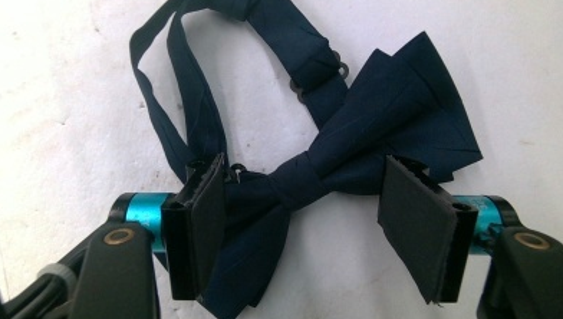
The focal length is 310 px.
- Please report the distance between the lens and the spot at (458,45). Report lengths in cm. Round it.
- 12 centimeters.
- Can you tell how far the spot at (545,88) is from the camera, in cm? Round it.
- 12 centimeters.
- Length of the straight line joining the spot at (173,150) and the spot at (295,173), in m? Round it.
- 0.04 meters.
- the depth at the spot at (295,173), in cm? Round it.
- 9 centimeters.
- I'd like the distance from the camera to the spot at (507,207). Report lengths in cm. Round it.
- 8 centimeters.
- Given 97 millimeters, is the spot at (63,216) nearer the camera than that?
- No.
